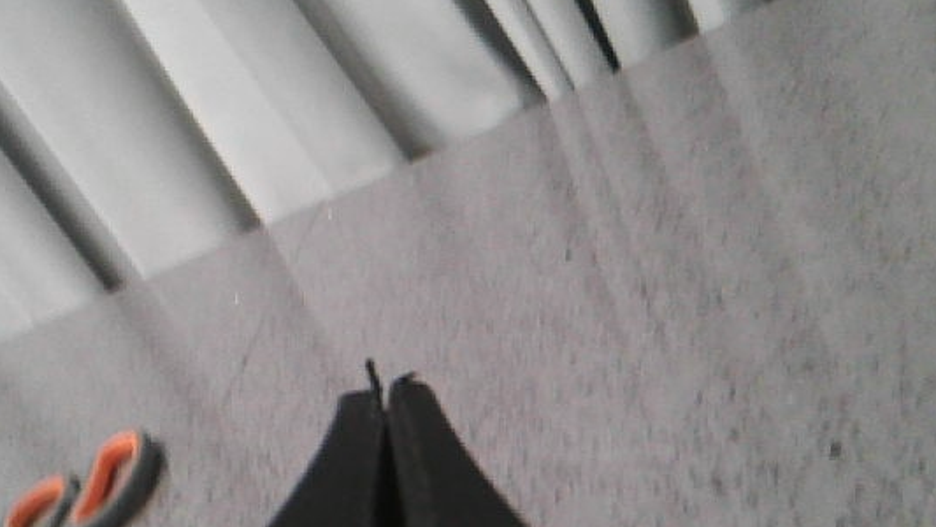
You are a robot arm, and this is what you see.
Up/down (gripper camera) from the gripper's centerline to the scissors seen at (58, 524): down
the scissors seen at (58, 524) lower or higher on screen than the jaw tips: lower
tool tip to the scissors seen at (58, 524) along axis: 20.8 cm
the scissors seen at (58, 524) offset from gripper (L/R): left by 14.1 cm
